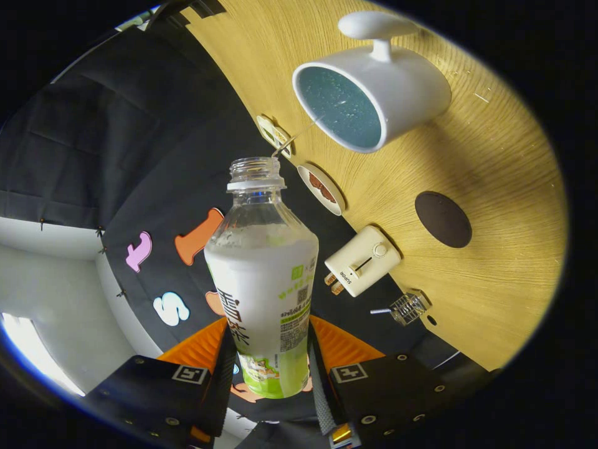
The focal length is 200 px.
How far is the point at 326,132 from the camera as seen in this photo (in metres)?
0.14

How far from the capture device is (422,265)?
36.1 centimetres

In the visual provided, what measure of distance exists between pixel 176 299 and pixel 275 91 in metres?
1.01

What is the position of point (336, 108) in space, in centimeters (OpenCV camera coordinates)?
(3.2, -10.2, 13.3)

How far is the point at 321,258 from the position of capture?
0.69m

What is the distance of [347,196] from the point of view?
1.632 ft

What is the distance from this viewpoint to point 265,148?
2.614 ft

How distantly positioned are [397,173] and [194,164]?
3.002 ft

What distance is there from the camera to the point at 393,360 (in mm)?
66

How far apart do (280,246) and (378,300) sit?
703 millimetres

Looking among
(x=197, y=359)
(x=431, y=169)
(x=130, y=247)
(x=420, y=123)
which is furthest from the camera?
(x=130, y=247)

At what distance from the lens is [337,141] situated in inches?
5.51

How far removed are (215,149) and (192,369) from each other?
38.61 inches

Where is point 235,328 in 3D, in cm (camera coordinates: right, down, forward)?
(-3.4, 6.7, 9.6)

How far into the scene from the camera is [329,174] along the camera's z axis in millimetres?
489

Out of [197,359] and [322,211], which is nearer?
[197,359]

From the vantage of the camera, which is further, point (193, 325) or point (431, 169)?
point (193, 325)

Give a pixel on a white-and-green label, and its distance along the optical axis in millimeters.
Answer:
(263, 293), 83 millimeters
